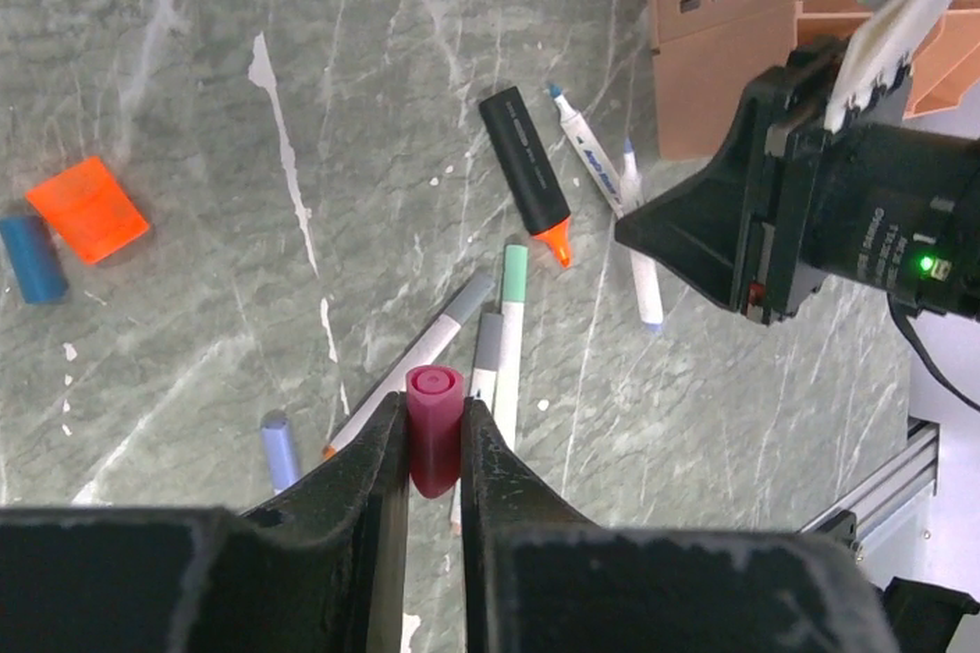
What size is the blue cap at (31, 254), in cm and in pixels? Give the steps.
Actual span ~ 3.1 cm
Edge pixels: (18, 215), (48, 301)
Span in pixels = sqrt((48 - 18)**2 + (301 - 215)**2) = 91 px
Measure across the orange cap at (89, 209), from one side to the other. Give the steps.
Actual span ~ 2.5 cm
Edge pixels: (59, 232), (119, 188)
Span in pixels = sqrt((119 - 59)**2 + (232 - 188)**2) = 74 px
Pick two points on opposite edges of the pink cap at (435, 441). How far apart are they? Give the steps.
Actual span ~ 2.8 cm
Edge pixels: (435, 366), (435, 497)
Span in pixels = 497 - 366 = 131 px
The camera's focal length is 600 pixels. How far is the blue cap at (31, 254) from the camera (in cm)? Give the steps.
Distance = focal length * actual span / span in pixels = 600 * 3.1 / 91 = 20.4 cm
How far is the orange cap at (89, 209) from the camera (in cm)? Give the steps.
Distance = focal length * actual span / span in pixels = 600 * 2.5 / 74 = 20.3 cm
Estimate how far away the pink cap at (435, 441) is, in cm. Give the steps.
Distance = focal length * actual span / span in pixels = 600 * 2.8 / 131 = 12.8 cm
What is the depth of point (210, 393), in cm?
25.6
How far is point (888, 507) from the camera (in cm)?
64.4
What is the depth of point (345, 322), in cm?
28.4
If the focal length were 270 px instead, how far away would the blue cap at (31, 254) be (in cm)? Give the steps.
Distance = focal length * actual span / span in pixels = 270 * 3.1 / 91 = 9.2 cm
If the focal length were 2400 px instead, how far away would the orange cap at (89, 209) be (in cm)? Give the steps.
Distance = focal length * actual span / span in pixels = 2400 * 2.5 / 74 = 81.1 cm
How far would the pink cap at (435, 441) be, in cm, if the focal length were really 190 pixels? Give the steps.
Distance = focal length * actual span / span in pixels = 190 * 2.8 / 131 = 4.1 cm
